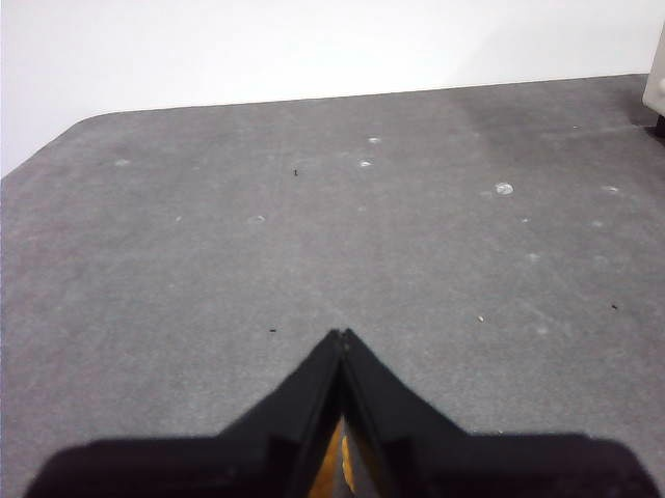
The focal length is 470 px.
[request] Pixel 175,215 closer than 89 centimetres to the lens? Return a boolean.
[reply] true
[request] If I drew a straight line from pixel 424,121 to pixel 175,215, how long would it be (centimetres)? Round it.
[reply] Approximately 35 centimetres.
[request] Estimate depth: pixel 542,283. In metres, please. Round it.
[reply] The depth is 0.33 metres.
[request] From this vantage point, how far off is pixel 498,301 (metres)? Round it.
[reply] Around 0.32 metres.
